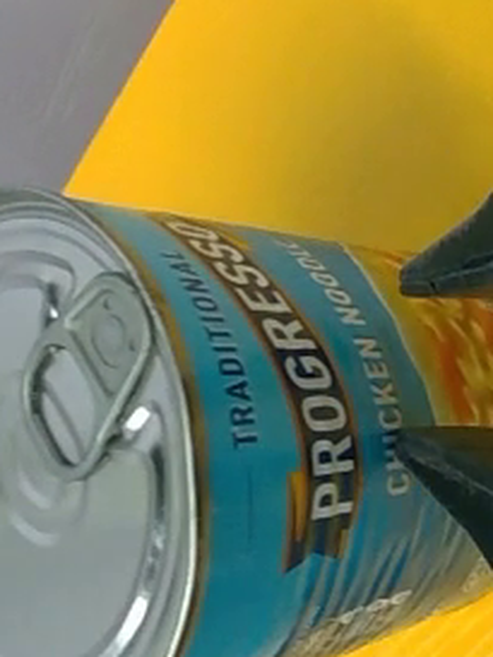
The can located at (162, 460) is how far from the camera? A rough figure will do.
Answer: About 4 inches
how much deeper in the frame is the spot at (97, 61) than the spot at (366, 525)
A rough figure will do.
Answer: About 14 inches
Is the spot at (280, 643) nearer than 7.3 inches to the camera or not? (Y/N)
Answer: Y
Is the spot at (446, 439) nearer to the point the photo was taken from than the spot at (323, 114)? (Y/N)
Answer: Y
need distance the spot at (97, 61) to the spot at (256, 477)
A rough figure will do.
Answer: About 16 inches
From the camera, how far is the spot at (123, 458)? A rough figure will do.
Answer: About 5 inches
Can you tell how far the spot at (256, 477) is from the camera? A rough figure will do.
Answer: About 5 inches
